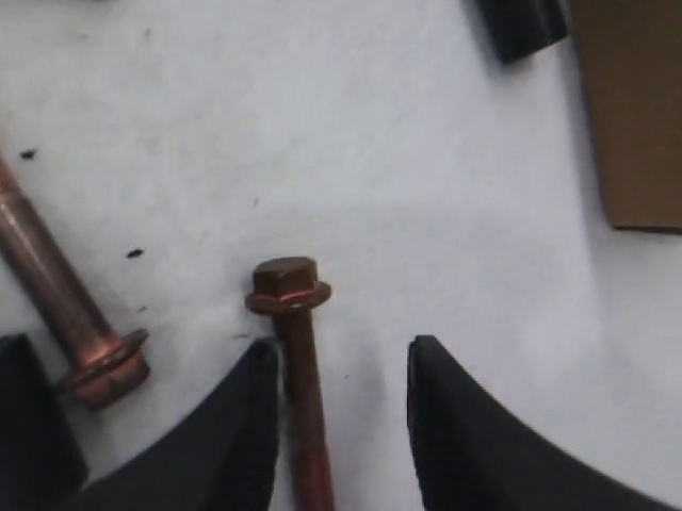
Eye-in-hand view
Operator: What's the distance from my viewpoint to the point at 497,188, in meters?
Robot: 0.158 meters
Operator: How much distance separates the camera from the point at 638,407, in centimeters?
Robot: 18.6 centimeters
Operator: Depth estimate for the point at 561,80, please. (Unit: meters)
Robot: 0.163 meters
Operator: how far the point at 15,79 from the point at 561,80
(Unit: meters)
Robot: 0.147 meters
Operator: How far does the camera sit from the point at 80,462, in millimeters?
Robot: 114 millimeters
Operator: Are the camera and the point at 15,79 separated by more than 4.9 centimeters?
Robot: Yes
